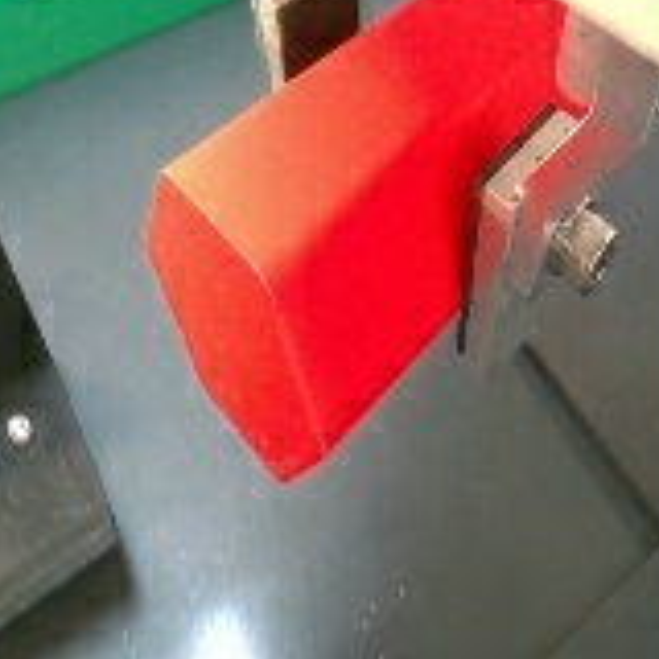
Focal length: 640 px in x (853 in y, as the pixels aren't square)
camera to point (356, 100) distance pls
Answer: 113mm
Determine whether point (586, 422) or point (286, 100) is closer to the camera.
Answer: point (286, 100)
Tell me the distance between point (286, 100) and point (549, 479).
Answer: 232mm
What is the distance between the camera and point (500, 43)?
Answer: 122mm
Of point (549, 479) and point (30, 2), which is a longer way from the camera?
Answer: point (30, 2)
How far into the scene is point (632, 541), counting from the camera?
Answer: 283mm
